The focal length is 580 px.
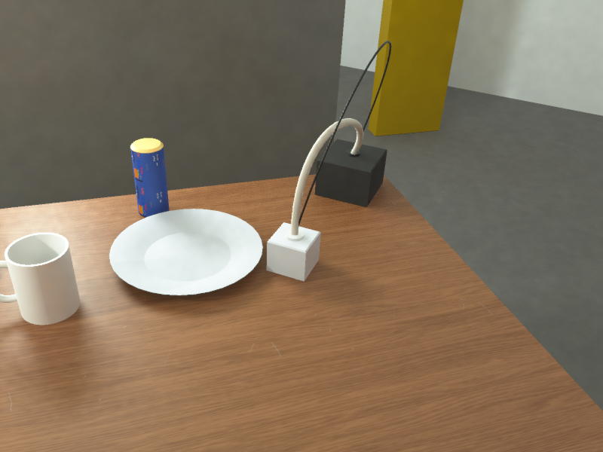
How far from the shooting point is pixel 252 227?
3.191ft

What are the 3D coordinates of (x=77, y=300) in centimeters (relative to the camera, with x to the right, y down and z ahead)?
(-31.2, 10.3, 80.6)

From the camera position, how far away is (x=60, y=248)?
79.9 cm

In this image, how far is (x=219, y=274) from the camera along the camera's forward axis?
879 mm

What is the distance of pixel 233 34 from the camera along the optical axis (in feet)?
4.138

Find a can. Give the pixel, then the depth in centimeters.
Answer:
(150, 176), 96.5 centimeters

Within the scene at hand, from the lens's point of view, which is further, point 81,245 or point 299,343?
point 81,245

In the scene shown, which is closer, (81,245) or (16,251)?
(16,251)

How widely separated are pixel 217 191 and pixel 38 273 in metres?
0.429

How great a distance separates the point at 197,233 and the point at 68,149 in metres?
0.492

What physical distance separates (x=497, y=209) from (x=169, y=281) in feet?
6.355

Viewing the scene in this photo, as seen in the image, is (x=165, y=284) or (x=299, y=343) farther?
(x=165, y=284)

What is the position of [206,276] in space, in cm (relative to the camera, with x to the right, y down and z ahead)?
(-14.4, 7.7, 87.8)

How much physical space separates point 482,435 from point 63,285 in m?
0.556

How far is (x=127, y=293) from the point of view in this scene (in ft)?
2.765

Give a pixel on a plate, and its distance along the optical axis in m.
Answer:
[185, 251], 0.930 m

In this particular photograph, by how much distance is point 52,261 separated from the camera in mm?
739

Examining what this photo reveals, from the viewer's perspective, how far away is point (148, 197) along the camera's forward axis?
0.986 meters

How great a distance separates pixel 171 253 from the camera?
0.924m
